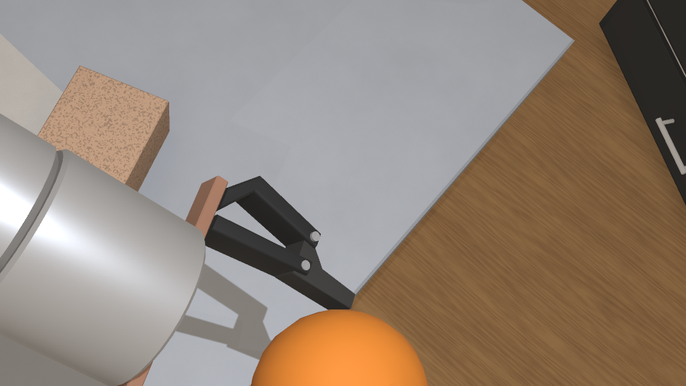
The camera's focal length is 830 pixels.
Question: Which object, point (148, 221) or the box at pixel (109, 125), has more distance to the camera?
(A) point (148, 221)
(B) the box at pixel (109, 125)
Answer: B

Question: Which sits in front relative to the camera, point (355, 11) or point (308, 250)?
(A) point (308, 250)
(B) point (355, 11)
Answer: A

Question: Give me the depth of point (338, 286).
(A) 38 cm
(B) 70 cm
Answer: A

Question: What distance separates point (622, 354) from the camera?
(A) 107 cm
(B) 151 cm
(C) 215 cm
(D) 75 cm
Answer: B

Question: Report the depth value at point (135, 114).
(A) 99 cm
(B) 54 cm
Answer: B

Question: From this vantage point, how far off is point (105, 144)?
(A) 35 cm
(B) 53 cm
(C) 23 cm
(D) 15 cm
Answer: B

